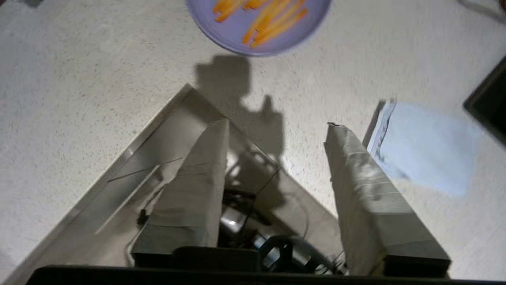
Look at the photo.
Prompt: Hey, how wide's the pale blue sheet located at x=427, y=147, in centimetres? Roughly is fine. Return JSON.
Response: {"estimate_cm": 11}

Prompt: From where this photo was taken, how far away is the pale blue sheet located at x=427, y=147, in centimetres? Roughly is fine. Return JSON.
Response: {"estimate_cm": 37}

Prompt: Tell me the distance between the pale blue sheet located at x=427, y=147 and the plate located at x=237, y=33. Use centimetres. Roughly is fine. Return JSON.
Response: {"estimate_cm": 32}

